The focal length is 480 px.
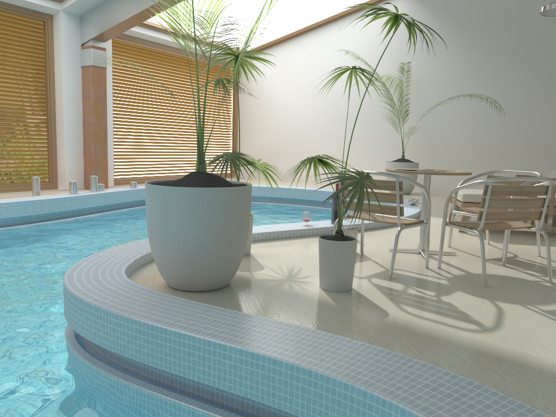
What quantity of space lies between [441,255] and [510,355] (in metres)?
1.56

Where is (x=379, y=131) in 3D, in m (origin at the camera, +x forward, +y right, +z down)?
(10.91, 2.30, -1.75)

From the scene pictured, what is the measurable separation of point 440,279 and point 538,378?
146 cm

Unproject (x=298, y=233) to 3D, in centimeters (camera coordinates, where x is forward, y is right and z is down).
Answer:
(476, 21, 25)

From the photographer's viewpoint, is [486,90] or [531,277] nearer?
[531,277]

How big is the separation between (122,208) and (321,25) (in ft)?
21.2

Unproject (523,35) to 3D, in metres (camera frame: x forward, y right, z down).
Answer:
(9.24, 4.70, -3.32)

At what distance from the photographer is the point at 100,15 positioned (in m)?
8.19

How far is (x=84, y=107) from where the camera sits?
28.3 feet

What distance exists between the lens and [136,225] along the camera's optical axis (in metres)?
6.70

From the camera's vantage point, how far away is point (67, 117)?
8.42 m

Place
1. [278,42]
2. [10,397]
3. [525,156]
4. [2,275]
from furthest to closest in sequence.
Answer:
[278,42], [525,156], [2,275], [10,397]

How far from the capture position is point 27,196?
751 centimetres

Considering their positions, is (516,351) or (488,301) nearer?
(516,351)

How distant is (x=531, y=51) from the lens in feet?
30.1

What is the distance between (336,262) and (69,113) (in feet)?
23.3

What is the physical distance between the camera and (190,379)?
2.22 m

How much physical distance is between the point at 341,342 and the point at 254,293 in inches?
39.0

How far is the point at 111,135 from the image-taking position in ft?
30.3

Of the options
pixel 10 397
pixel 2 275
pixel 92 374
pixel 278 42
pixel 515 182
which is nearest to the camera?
pixel 10 397

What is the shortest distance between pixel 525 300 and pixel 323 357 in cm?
170

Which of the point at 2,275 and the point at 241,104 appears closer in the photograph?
the point at 2,275

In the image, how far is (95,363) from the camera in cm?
248
